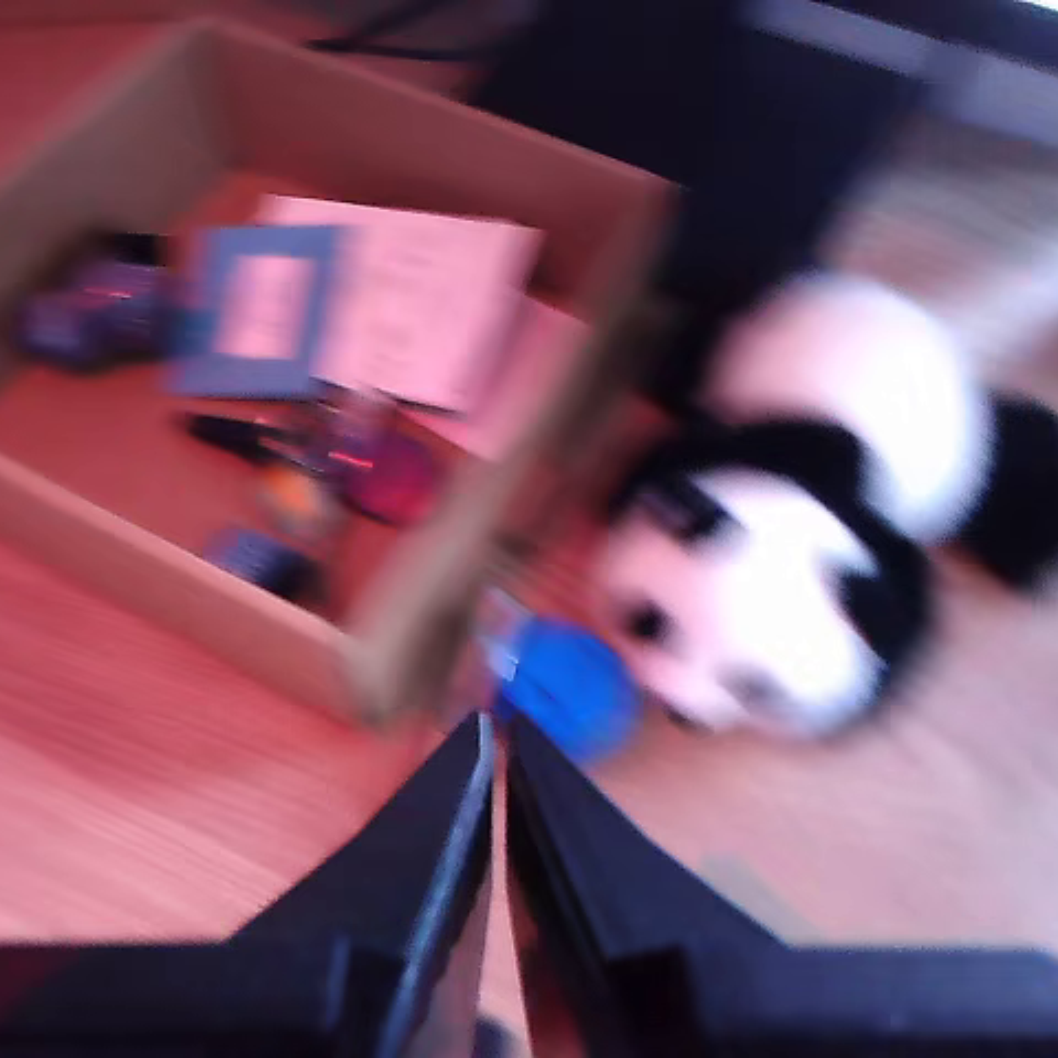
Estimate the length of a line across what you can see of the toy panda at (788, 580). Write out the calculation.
Physical span ≈ 14.4 cm
Edge pixels: (679, 718), (961, 363)
Apparent span = √((961 − 679)² + (718 − 363)²) = 453 px
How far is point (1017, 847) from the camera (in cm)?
29.4
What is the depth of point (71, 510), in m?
0.273
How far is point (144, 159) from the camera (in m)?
0.403
